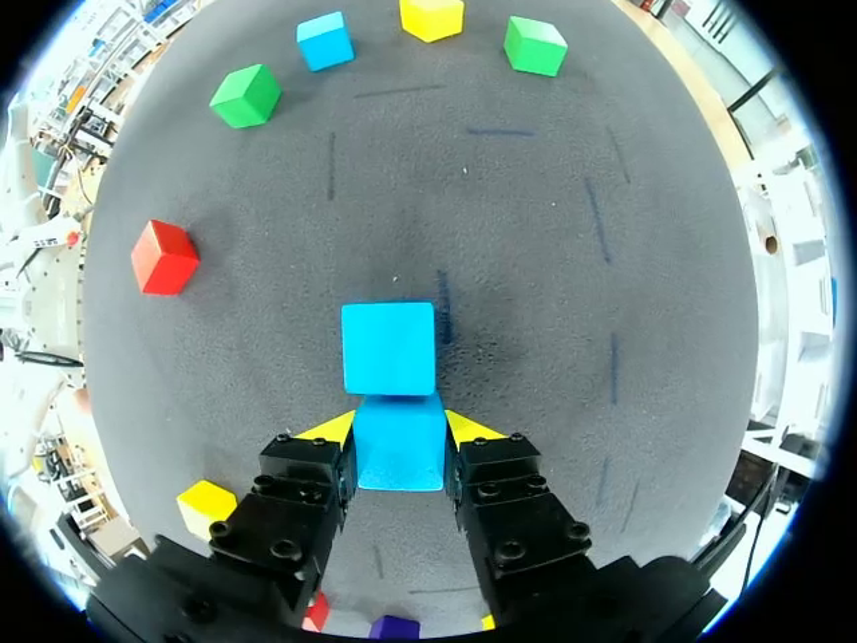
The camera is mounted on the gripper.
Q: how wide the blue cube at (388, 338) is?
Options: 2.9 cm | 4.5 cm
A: 2.9 cm
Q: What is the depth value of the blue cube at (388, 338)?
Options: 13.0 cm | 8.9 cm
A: 8.9 cm
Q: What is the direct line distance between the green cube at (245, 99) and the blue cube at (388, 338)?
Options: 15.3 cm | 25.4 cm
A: 15.3 cm
